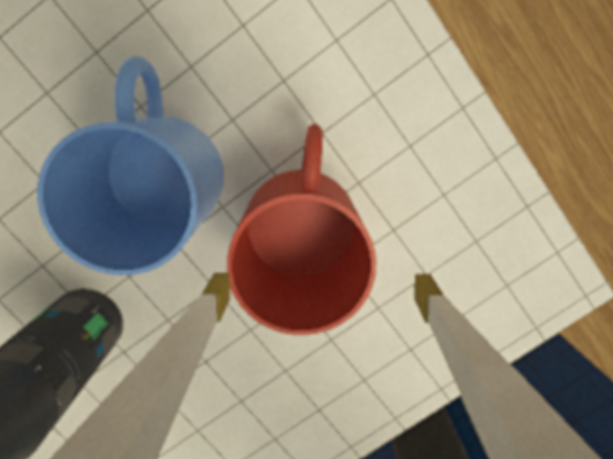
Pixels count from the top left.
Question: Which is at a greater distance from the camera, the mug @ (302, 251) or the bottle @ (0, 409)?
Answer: It would be the mug.

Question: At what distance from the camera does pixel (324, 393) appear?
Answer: Looks like 0.349 metres.

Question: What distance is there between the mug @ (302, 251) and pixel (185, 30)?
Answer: The distance is about 0.179 metres.

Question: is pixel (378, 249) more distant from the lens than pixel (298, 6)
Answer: yes

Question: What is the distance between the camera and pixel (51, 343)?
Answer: Pixel (51, 343) sits about 0.255 metres away.

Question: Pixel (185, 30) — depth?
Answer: I'd estimate 0.254 metres.

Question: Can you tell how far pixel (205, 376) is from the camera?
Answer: That's 0.341 metres.

